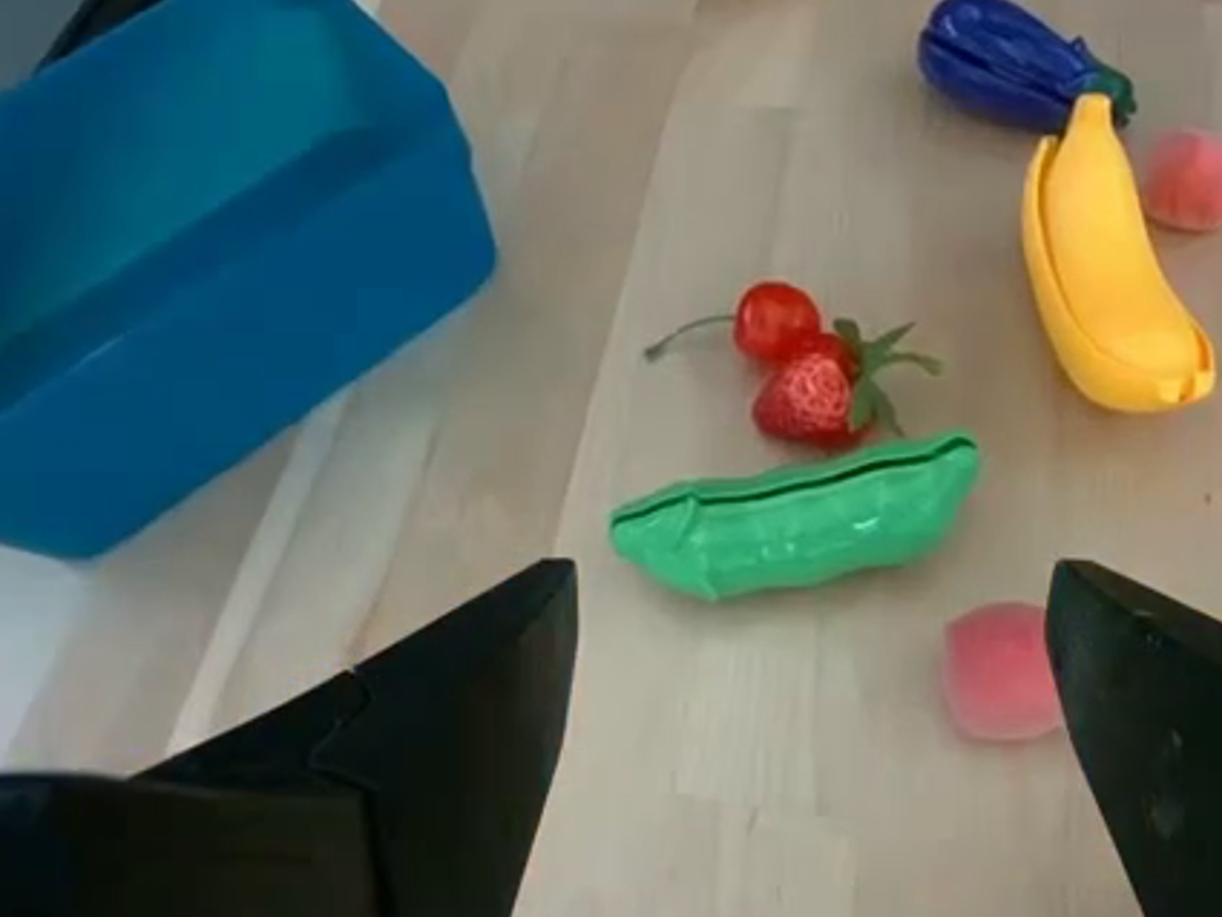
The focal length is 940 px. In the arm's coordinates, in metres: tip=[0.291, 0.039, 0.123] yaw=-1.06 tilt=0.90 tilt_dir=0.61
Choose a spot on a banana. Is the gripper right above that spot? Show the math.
Banana: at (1131, 340)
Where the gripper would land: (845, 803)
Error right in the picture ≈ 0.078 m
Error up in the picture ≈ 0.101 m
Picture right, in the arm's axes = (cos(yaw), sin(yaw)) = (cos(-1.06), sin(-1.06)) = (0.489, -0.872)
Picture up, in the arm's axes = (-sin(yaw), cos(yaw)) = (0.872, 0.489)
Move = error right · picture right + error up · picture up = 0.078 · (0.489, -0.872) + 0.101 · (0.872, 0.489) = (0.126, -0.019) m
New position = tip + move = (0.291, 0.039) + (0.126, -0.019) = (0.417, 0.020) m
Length of the move = √(0.126² + (-0.019)²) = 0.127 m
Lined up (within 0.02 m)? 0.127 ≥ 0.02, so no
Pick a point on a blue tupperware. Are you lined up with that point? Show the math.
Blue tupperware: at (113, 274)
Where the gripper would land: (845, 803)
Error right in the picture ≈ -0.253 m
Error up in the picture ≈ 0.188 m
Picture right, in the arm's axes = (cos(yaw), sin(yaw)) = (cos(-1.06), sin(-1.06)) = (0.489, -0.872)
Picture up, in the arm's axes = (-sin(yaw), cos(yaw)) = (0.872, 0.489)
Move = error right · picture right + error up · picture up = -0.253 · (0.489, -0.872) + 0.188 · (0.872, 0.489) = (0.040, 0.313) m
New position = tip + move = (0.291, 0.039) + (0.040, 0.313) = (0.331, 0.352) m
Length of the move = √(0.040² + 0.313²) = 0.316 m
Lined up (within 0.02 m)? 0.316 ≥ 0.02, so no
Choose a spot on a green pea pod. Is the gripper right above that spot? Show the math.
Green pea pod: at (786, 527)
Where the gripper would land: (845, 803)
Error right in the picture ≈ -0.009 m
Error up in the picture ≈ 0.059 m
Picture right, in the arm's axes = (cos(yaw), sin(yaw)) = (cos(-1.06), sin(-1.06)) = (0.489, -0.872)
Picture up, in the arm's axes = (-sin(yaw), cos(yaw)) = (0.872, 0.489)
Move = error right · picture right + error up · picture up = -0.009 · (0.489, -0.872) + 0.059 · (0.872, 0.489) = (0.047, 0.037) m
New position = tip + move = (0.291, 0.039) + (0.047, 0.037) = (0.338, 0.076) m
Length of the move = √(0.047² + 0.037²) = 0.060 m
Lined up (within 0.02 m)? 0.060 ≥ 0.02, so no
